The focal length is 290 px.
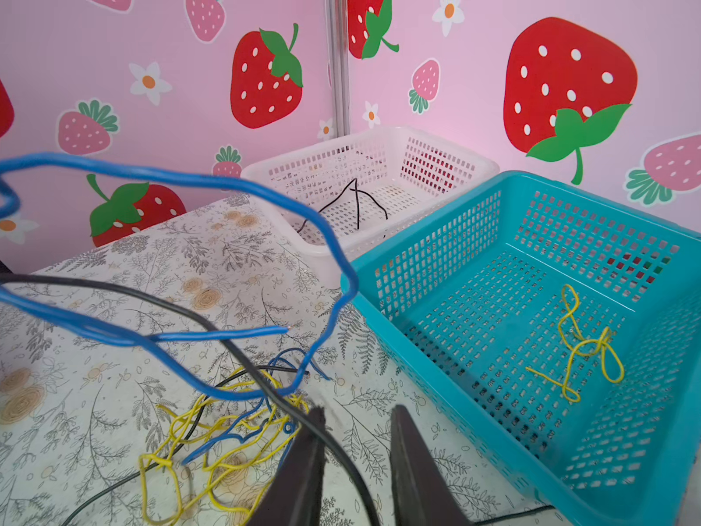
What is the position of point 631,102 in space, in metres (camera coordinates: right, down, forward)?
(0.363, -0.194, 0.365)

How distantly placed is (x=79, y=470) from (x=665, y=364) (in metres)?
0.526

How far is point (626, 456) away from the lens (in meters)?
0.201

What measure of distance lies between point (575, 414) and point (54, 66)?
30.99 inches

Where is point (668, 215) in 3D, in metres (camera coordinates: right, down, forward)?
(0.426, -0.060, 0.381)

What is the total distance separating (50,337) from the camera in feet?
1.281

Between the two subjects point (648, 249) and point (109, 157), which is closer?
point (648, 249)

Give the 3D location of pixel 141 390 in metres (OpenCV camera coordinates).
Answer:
(-0.230, 0.131, 0.333)

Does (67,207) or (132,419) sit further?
(67,207)

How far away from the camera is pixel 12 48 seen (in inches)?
15.96

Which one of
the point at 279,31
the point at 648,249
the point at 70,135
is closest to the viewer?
the point at 648,249

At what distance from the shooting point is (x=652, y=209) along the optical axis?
392mm

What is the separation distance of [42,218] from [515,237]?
784 millimetres

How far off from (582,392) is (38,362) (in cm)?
61.8

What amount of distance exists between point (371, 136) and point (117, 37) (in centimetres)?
43.5

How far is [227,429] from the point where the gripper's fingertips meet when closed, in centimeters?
25.8

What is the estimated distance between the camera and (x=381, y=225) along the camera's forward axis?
0.351 m

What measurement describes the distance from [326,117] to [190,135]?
33.6 centimetres

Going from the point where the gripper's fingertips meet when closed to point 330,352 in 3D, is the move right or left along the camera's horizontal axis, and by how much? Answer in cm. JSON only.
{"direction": "left", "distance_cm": 2.5}

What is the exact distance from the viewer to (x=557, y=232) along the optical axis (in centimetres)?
41.3

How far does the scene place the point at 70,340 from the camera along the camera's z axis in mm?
384

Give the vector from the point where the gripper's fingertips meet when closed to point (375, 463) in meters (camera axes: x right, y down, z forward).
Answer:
(0.022, 0.122, 0.176)

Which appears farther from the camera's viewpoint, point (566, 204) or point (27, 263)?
point (27, 263)

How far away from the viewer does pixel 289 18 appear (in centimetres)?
60.2

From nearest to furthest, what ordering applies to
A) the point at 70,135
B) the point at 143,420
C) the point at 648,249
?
1. the point at 143,420
2. the point at 648,249
3. the point at 70,135

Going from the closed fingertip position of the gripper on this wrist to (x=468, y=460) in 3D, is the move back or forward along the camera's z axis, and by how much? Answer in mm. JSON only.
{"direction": "forward", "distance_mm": 174}

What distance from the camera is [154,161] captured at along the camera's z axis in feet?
1.876
